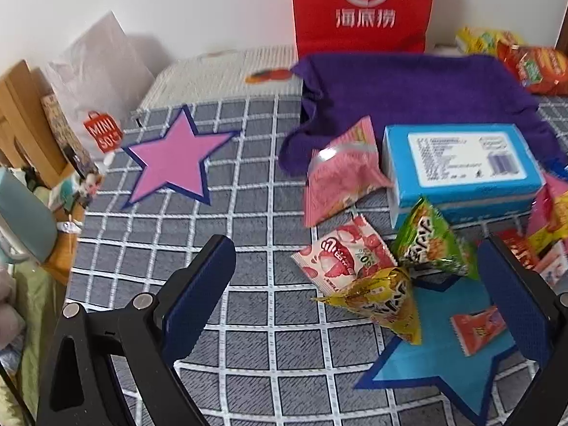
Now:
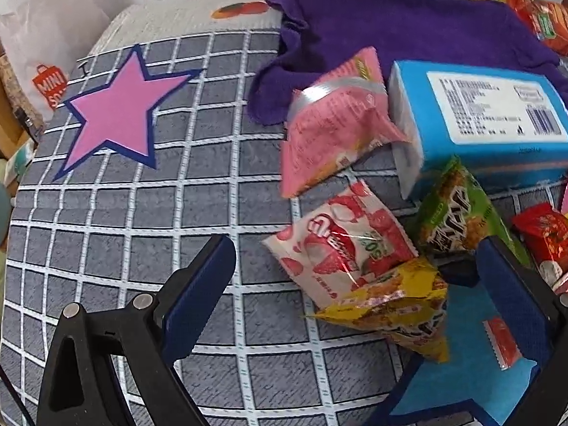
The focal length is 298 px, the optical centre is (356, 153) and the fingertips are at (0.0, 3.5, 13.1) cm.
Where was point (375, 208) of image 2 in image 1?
[369, 233]
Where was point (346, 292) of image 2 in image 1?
[346, 289]
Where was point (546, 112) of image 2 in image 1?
[506, 156]
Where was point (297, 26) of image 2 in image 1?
[314, 96]
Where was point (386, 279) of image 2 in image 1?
[369, 276]
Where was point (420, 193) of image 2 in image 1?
[401, 223]
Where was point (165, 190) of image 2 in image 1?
[218, 221]
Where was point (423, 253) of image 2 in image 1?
[403, 265]
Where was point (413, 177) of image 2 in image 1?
[396, 212]
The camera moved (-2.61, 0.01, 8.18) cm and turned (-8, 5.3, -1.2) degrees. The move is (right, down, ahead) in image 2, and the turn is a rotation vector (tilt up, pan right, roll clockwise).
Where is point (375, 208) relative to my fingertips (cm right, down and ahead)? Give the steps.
Match in image 1: (369, 233)
Lens distortion: small
Without the rotation = (369, 233) rotated by (8, -5.3, 1.2) degrees = (340, 190)
Shift in x = 340 - 375 = -35 px
Pixels from centre = 340 - 356 = -16 px
Depth = (focal length * move right - pixels from centre * move ahead) / shift = (298 * (-2.61) - (-16) * 8.18) / (-35) = (-777.78 - (-130.88)) / (-35) = -646.9 / (-35) = 18.5 cm
Right of the camera = (x - centre x) * depth / focal length = (375 - 356) * 18.5 / 298 = 1.2 cm
Down from the camera = (y - centre y) * depth / focal length = (208 - 153) * 18.5 / 298 = 3.4 cm
Offset = (right, down, depth) - fingertips = (1.2, 3.4, 18.5) - (0.0, 3.5, 13.1) = (1.2, -0.1, 5.4) cm
Between the fingers? no
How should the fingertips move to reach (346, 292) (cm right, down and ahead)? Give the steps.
Match in image 1: (346, 289)
Lens distortion: small
Without the rotation = (346, 289) rotated by (8, -5.3, 1.2) degrees = (317, 242)
Shift in y = 242 - 292 = -50 px
Pixels from centre = 242 - 153 = 89 px
Depth = (focal length * move down - pixels from centre * move ahead) / shift = (298 * 0.01 - 89 * 8.18) / (-50) = (2.98 - 728.02) / (-50) = -725.04 / (-50) = 14.5 cm
Right of the camera ≈ -0.5 cm
Down from the camera ≈ 7.3 cm
Offset = (right, down, depth) - fingertips = (-0.5, 7.3, 14.5) - (0.0, 3.5, 13.1) = (-0.5, 3.8, 1.4) cm
Between the fingers? no
